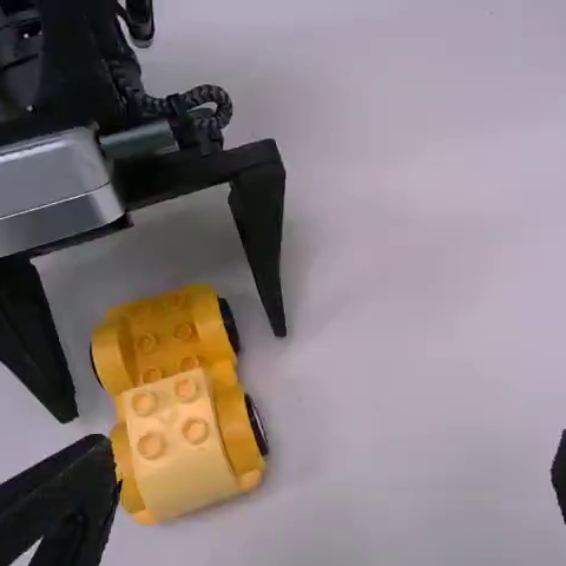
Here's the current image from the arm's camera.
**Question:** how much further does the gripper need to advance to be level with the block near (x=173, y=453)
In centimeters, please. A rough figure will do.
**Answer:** I'd say 5 centimeters.

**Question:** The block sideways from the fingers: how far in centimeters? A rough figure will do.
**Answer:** 6 centimeters left.

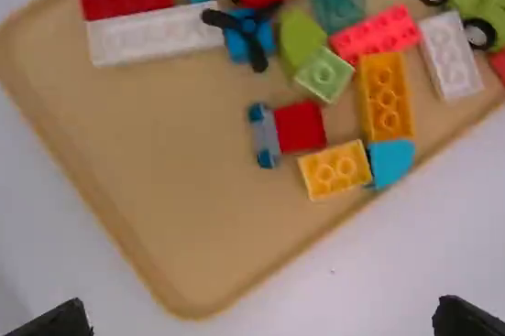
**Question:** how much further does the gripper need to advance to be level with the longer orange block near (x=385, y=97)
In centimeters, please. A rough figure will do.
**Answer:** I'd say 20 centimeters.

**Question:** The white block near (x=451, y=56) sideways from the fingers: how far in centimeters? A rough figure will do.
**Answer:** 15 centimeters right.

